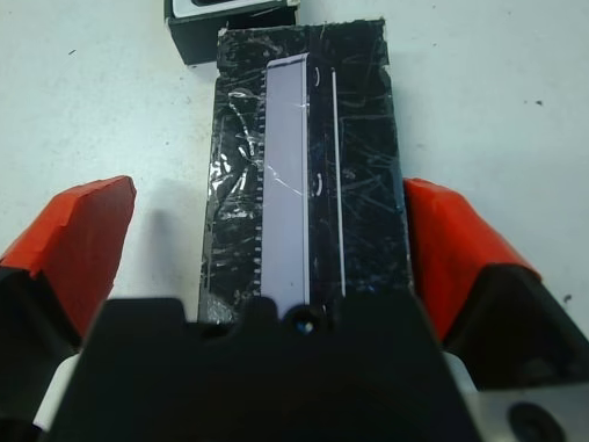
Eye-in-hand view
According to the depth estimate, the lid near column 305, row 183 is 10 centimeters from the camera.
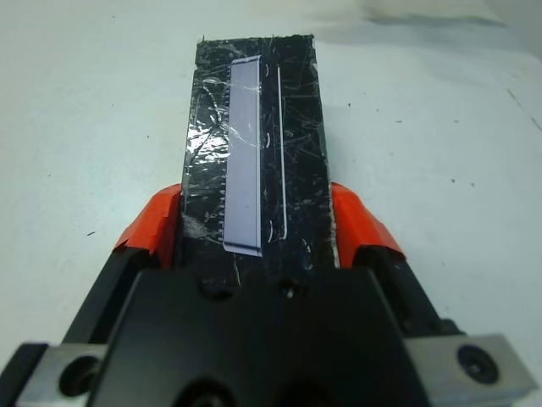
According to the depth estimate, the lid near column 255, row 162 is 11 centimeters from the camera.
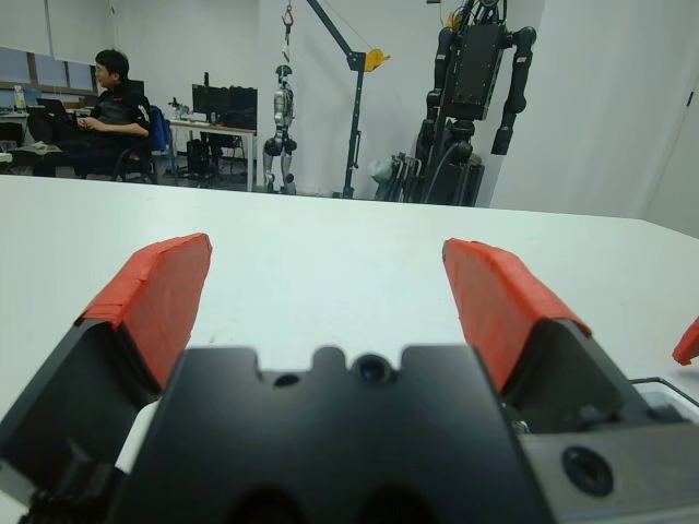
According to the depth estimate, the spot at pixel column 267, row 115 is 313 centimeters from the camera.
